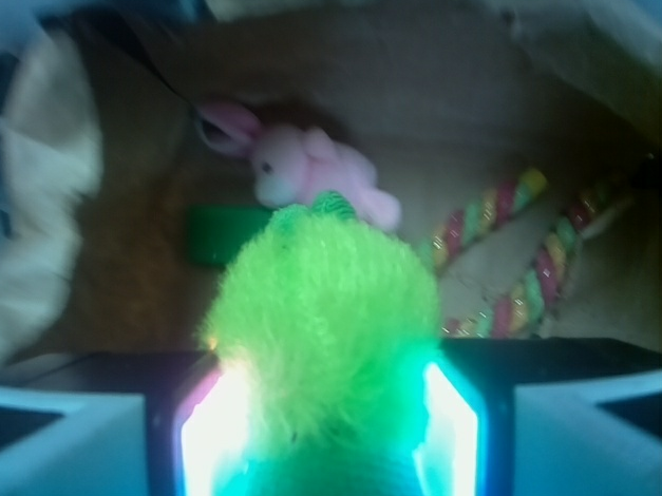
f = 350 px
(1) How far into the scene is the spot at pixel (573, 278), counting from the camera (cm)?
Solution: Measured from the camera, the spot at pixel (573, 278) is 16.5 cm away.
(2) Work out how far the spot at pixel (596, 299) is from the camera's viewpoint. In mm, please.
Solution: The estimated depth of the spot at pixel (596, 299) from the camera is 166 mm.
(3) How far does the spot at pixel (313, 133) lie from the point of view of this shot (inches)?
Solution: Relative to the camera, the spot at pixel (313, 133) sits at a depth of 6.8 in.
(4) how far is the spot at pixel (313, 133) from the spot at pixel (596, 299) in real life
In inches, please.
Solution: The actual distance between the spot at pixel (596, 299) and the spot at pixel (313, 133) is close to 6.3 in.
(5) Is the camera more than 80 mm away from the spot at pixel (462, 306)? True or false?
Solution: True
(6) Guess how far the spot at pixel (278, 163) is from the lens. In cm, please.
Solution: The spot at pixel (278, 163) is at a depth of 17.0 cm.
